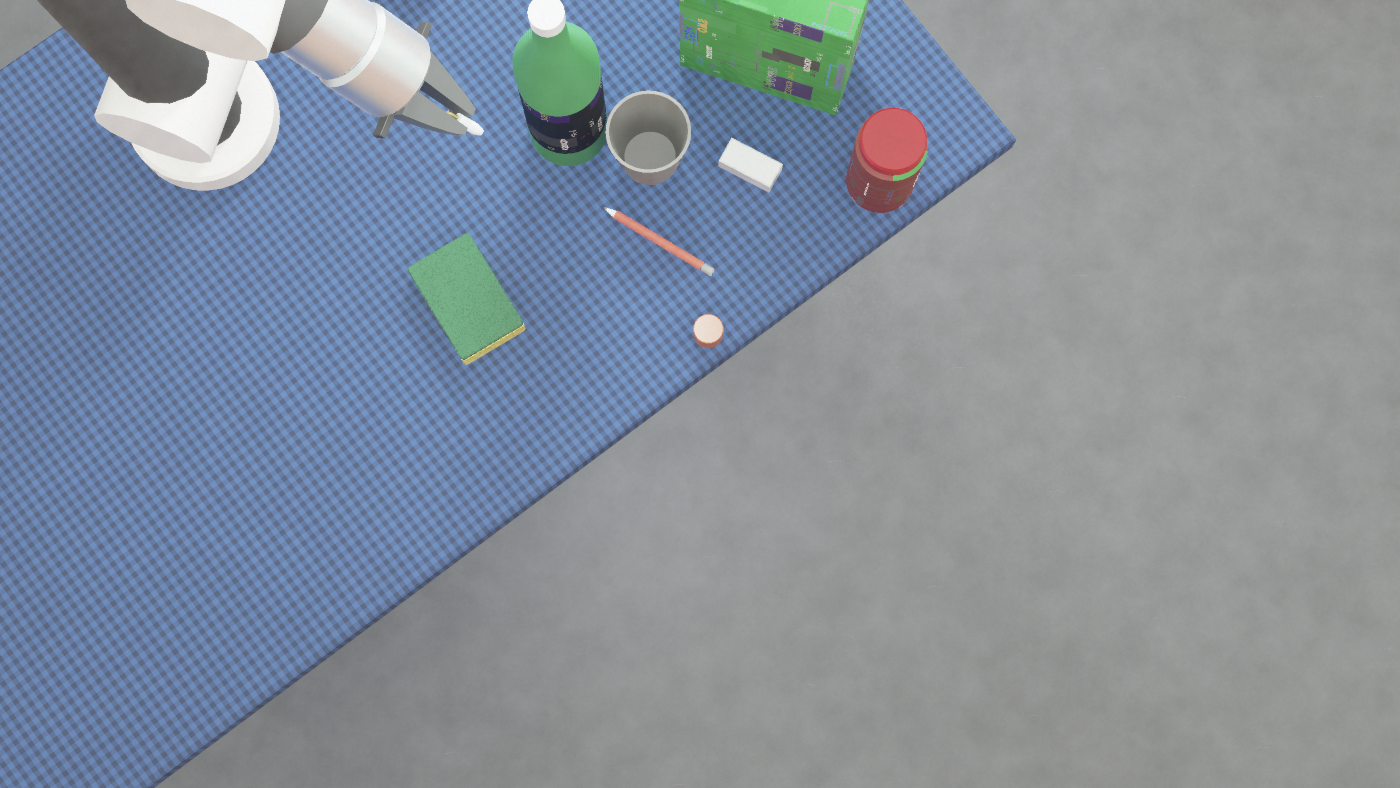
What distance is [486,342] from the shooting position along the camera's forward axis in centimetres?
178.6

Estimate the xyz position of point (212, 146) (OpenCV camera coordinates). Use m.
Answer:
(-0.440, -0.223, 1.724)

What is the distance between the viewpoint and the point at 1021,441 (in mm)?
2649

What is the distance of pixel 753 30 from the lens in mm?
1712

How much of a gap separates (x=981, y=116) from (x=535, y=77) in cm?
46.8

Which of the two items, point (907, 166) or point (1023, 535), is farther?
point (1023, 535)

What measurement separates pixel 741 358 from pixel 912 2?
582mm

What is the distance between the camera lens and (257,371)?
5.937ft

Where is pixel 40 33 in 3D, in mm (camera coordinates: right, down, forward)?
(-949, -519, 2747)

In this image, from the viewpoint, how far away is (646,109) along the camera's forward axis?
180.6cm

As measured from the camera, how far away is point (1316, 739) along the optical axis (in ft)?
8.460

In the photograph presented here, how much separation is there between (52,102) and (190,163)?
0.547 feet

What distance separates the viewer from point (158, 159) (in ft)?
5.938

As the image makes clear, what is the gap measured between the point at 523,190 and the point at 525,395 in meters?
0.201

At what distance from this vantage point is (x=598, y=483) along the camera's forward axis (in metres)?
2.635

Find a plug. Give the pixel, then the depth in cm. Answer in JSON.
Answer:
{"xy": [467, 123], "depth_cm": 158.5}

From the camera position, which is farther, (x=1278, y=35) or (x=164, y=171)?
(x=1278, y=35)

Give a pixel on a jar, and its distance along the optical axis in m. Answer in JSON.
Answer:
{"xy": [886, 160], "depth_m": 1.712}

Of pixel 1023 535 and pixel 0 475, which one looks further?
pixel 1023 535
